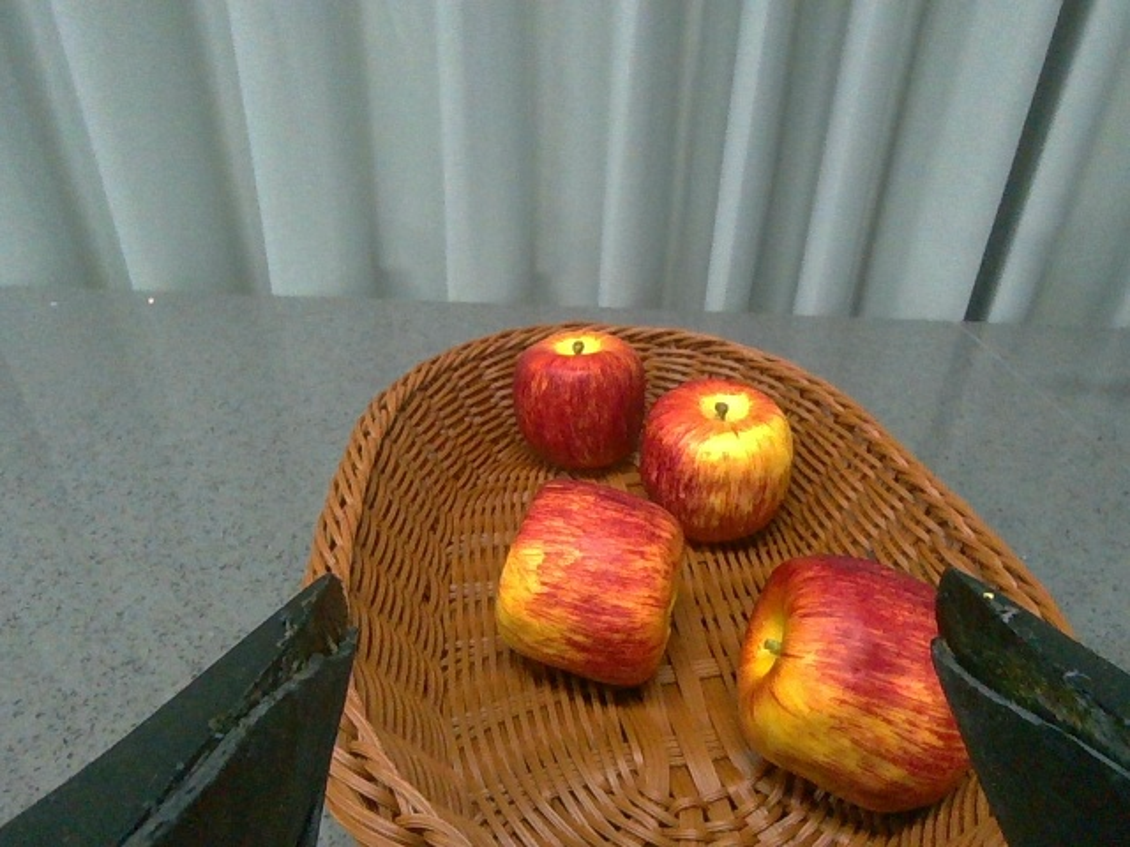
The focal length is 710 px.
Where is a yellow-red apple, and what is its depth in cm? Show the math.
Location: (715, 445)
Edge pixels: (715, 380), (715, 540)
Apparent size = 540 - 380 = 160 px
True size: about 7.4 cm
Distance = focal length * true size / apparent size = 710 * 7.4 / 160 = 32.8 cm
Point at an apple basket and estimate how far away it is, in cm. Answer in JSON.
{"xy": [468, 742], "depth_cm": 23.7}
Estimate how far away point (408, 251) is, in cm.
68.7
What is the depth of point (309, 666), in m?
0.084
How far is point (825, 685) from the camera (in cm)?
18.9
